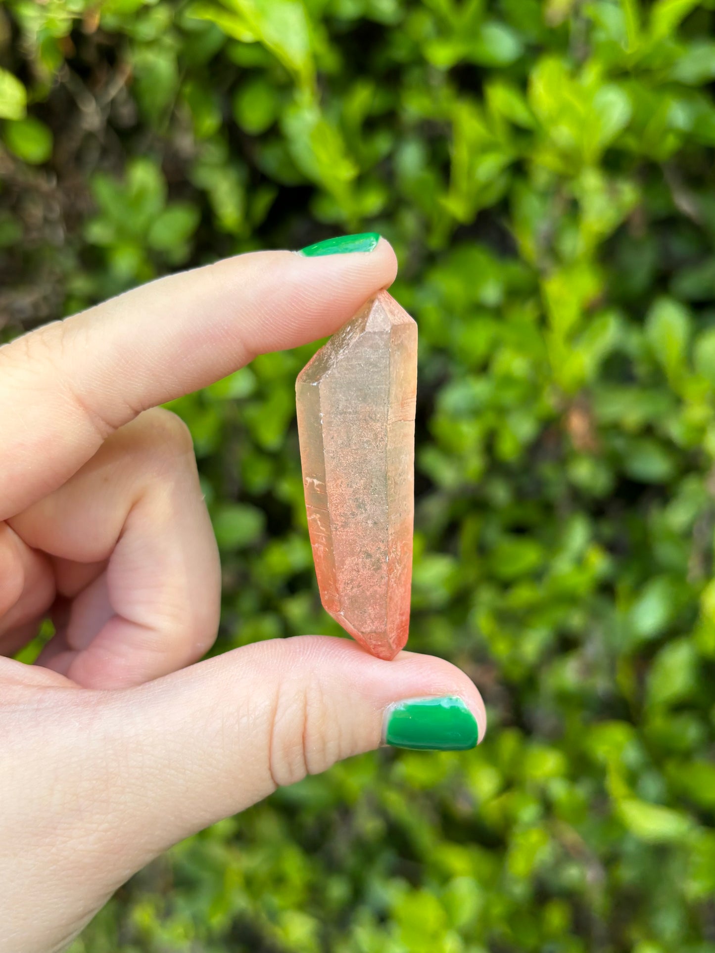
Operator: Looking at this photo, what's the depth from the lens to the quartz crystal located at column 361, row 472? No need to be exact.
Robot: Approximately 179 mm
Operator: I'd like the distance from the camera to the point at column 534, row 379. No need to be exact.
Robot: Approximately 219 mm
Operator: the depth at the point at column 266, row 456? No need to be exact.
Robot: Approximately 234 mm
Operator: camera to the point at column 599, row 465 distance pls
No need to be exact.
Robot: Approximately 226 mm
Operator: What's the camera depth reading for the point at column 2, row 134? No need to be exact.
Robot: Approximately 217 mm
